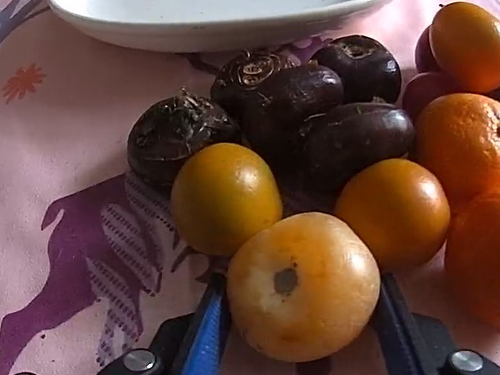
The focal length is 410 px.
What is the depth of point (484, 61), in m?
0.143
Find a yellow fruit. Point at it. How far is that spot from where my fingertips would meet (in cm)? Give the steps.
Where the fingertips would meet: pixel (300, 290), depth: about 13.1 cm
Yellow fruit: pixel (304, 286), depth: about 10.0 cm
Ahead = object depth - fingertip depth = 10.0 - 13.1 = -3.1 cm
Right of the fingertips: about 0.1 cm
Down from the fingertips: about -0.9 cm
Distance = sqrt(ahead^2 + right^2 + down^2) = sqrt((-3.1)^2 + 0.1^2 + (-0.9)^2) = 3.2 cm
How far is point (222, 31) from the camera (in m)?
0.165
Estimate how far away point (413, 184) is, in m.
0.120
